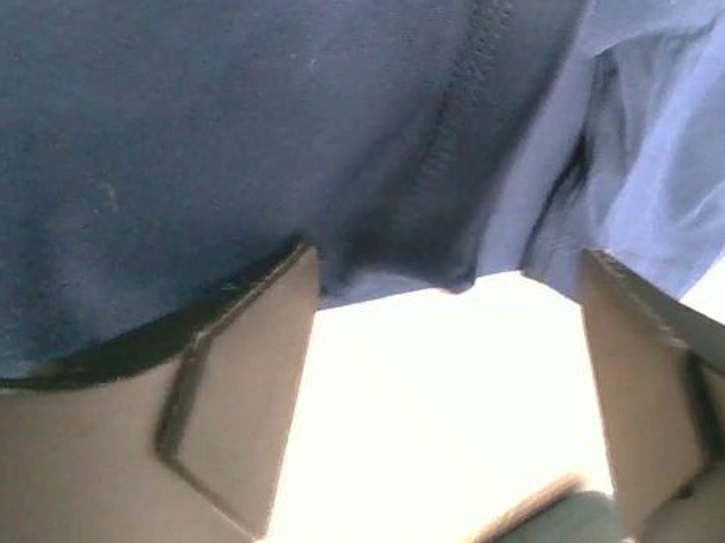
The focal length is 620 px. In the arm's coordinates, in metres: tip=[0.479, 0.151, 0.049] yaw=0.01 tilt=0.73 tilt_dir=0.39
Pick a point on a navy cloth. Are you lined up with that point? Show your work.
Navy cloth: at (444, 45)
Spot straight below the gripper: (385, 211)
Error right in the image ~ 0.017 m
Error up in the image ~ 0.044 m
Image right, in the arm's axes = (cos(yaw), sin(yaw)) = (cos(0.01), sin(0.01)) = (1.000, 0.010)
Image up, in the arm's axes = (-sin(yaw), cos(yaw)) = (-0.010, 1.000)
Move = error right * image right + error up * image up = 0.017 * (1.000, 0.010) + 0.044 * (-0.010, 1.000) = (0.017, 0.044) m
Target = tip + move = (0.479, 0.151) + (0.017, 0.044) = (0.496, 0.195) m
Length of the move = sqrt(0.017**2 + 0.044**2) = 0.047 m
Lined up (within 0.02 m)? 0.047 >= 0.02, so no
